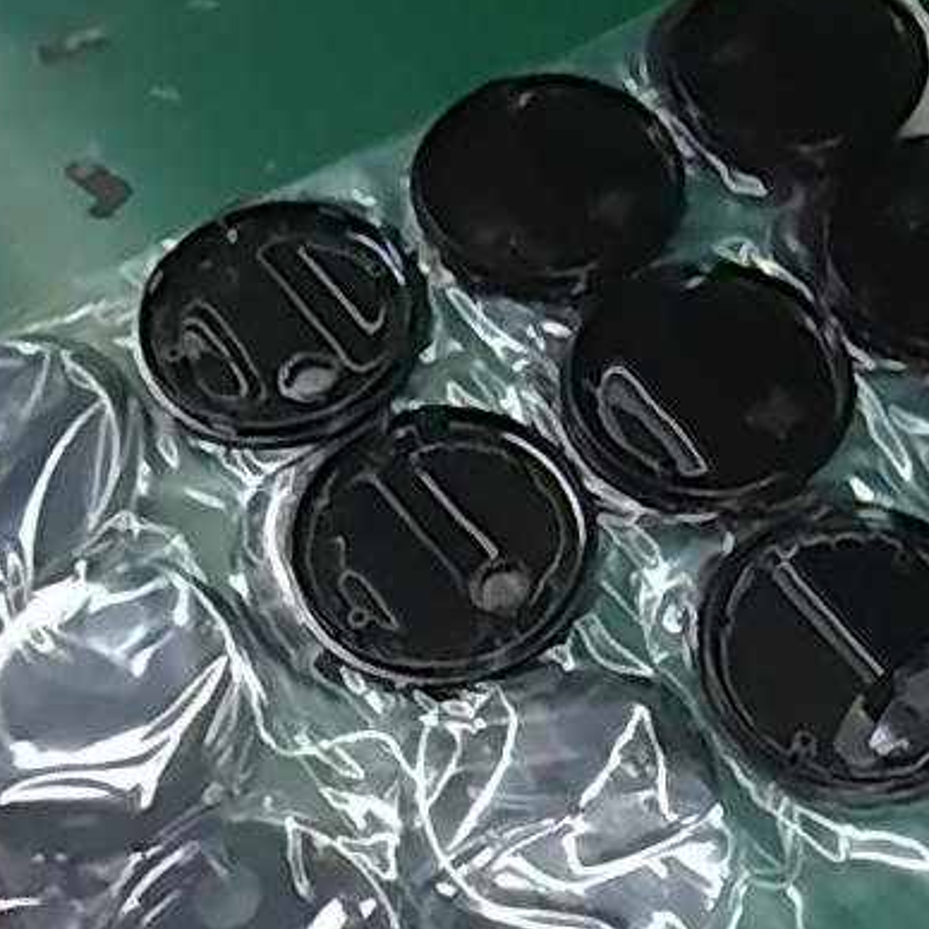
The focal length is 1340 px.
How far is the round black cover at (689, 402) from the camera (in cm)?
36.0
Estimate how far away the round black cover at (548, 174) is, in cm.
38.7
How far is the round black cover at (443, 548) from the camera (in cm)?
34.5
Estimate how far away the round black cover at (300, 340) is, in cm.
37.2
